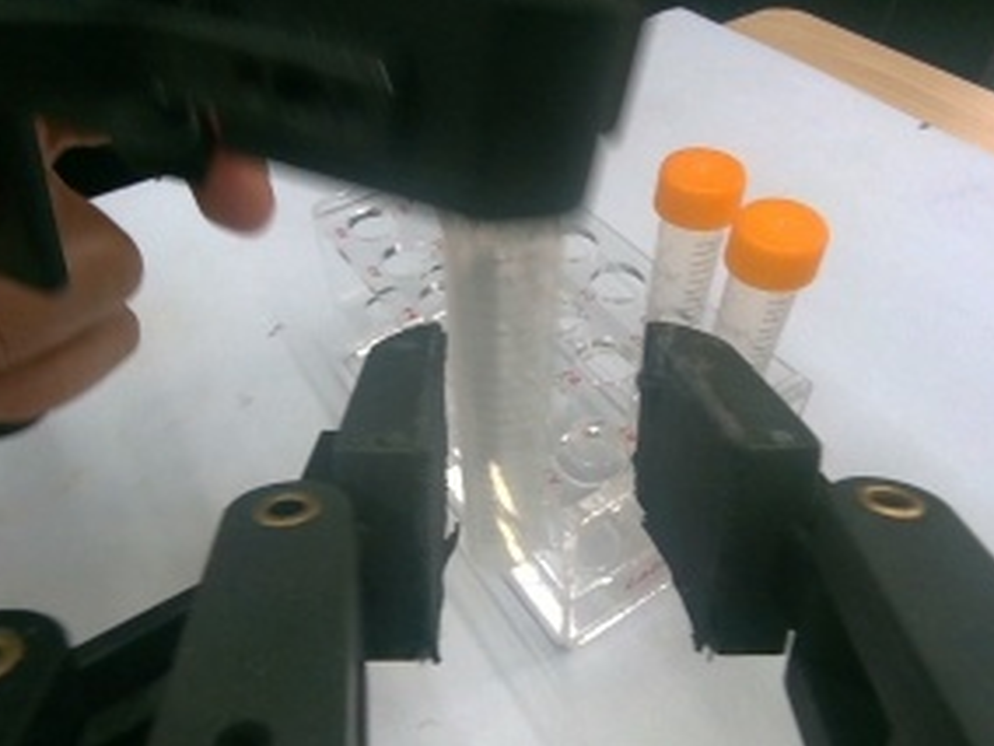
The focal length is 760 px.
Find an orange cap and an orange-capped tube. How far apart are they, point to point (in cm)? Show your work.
Orange cap: pixel (705, 176), depth ≈ 18.0 cm
Orange-capped tube: pixel (782, 229), depth ≈ 16.6 cm
Offset in the image plane ≈ 2.0 cm
Depth offset = 18.0 - 16.6 = 1.4 cm
Total distance = √(offset in the image plane² + depth offset²) = √(2.0² + 1.4²) = 2.4 cm
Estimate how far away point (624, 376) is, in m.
0.210
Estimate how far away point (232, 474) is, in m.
0.278
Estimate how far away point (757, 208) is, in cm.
17.1
